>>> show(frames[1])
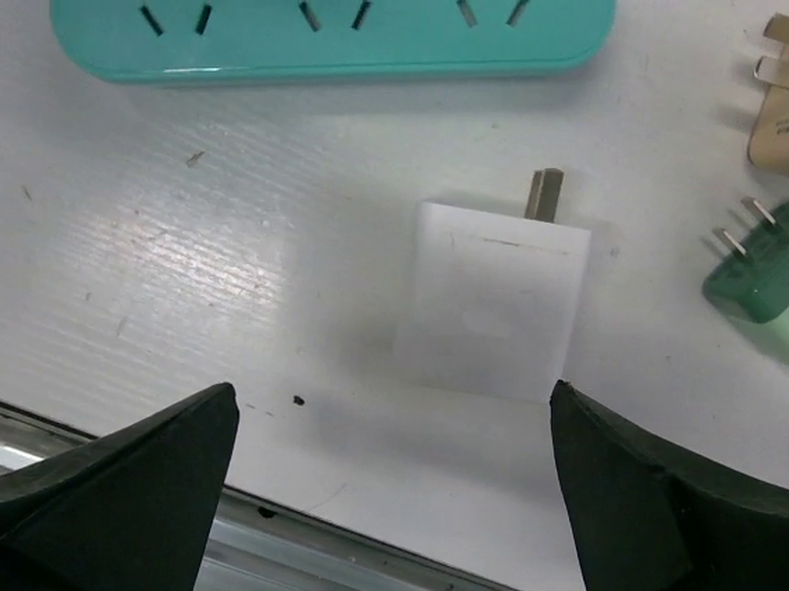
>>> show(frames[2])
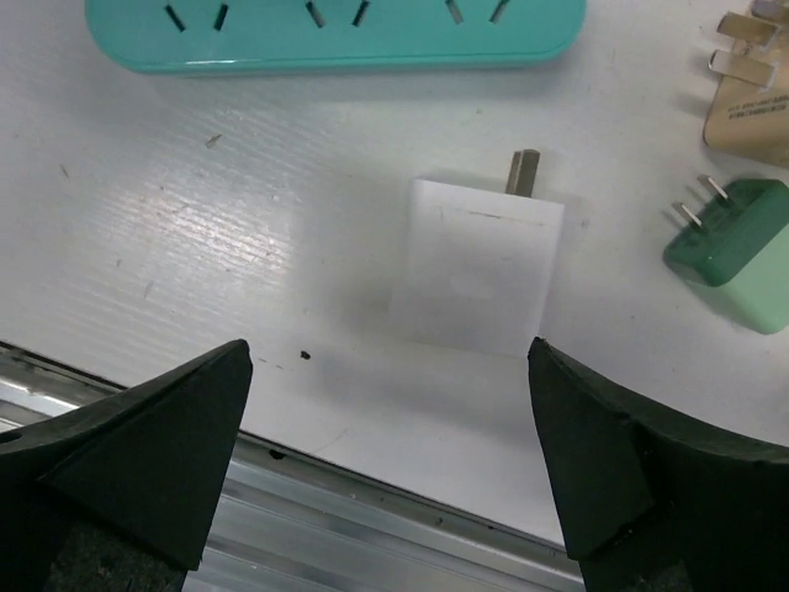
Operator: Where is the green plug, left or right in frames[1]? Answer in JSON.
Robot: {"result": "right"}
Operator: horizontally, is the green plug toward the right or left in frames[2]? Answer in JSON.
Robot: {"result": "right"}
